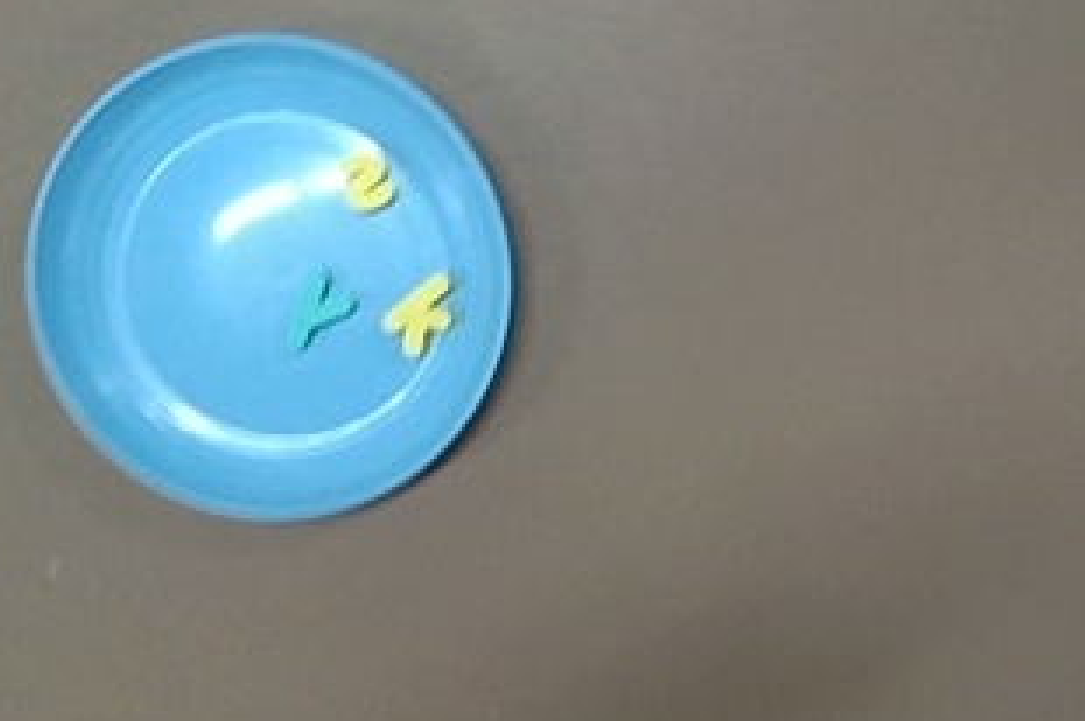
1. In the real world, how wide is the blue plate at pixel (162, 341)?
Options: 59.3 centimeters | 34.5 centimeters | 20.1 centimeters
20.1 centimeters
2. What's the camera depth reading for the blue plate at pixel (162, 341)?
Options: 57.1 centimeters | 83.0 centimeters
57.1 centimeters
